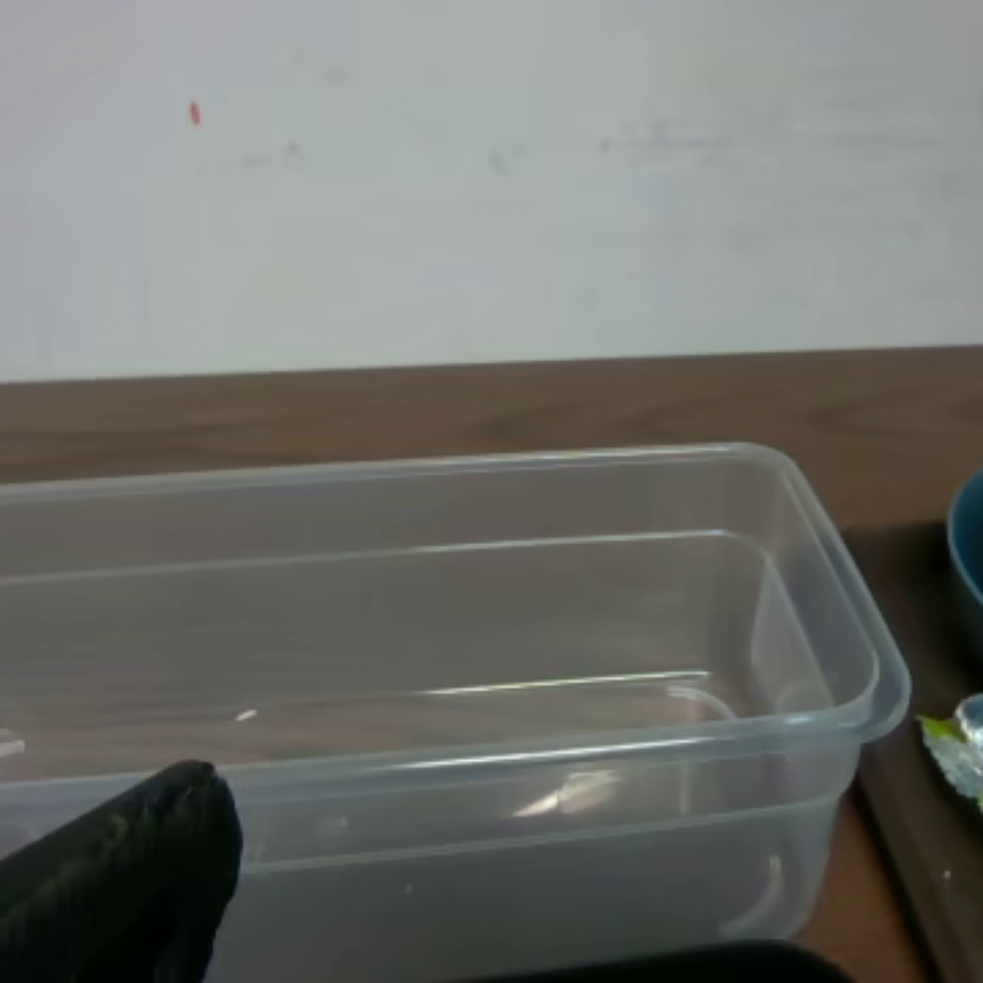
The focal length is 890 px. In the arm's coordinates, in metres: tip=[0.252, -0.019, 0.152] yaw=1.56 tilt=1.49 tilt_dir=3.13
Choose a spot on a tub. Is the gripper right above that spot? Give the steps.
Tub: pixel (293, 656)
Where the gripper would land: below the picture
Offset right in the picture: about -0.119 m
Offset up in the picture: about 0.181 m
Picture right, in the arm's axes = (cos(yaw), sin(yaw)) = (cos(1.56), sin(1.56)) = (0.011, 1.000)
Picture up, in the arm's axes = (-sin(yaw), cos(yaw)) = (-1.000, 0.011)
Move = offset right * picture right + offset up * picture up = -0.119 * (0.011, 1.000) + 0.181 * (-1.000, 0.011) = (-0.182, -0.117) m
New position = tip + move = (0.252, -0.019) + (-0.182, -0.117) = (0.070, -0.136) m
Distance to move = sqrt((-0.182)^2 + (-0.117)^2) = 0.216 m
Lined up (within 0.02 m)? 0.216 >= 0.02, so no
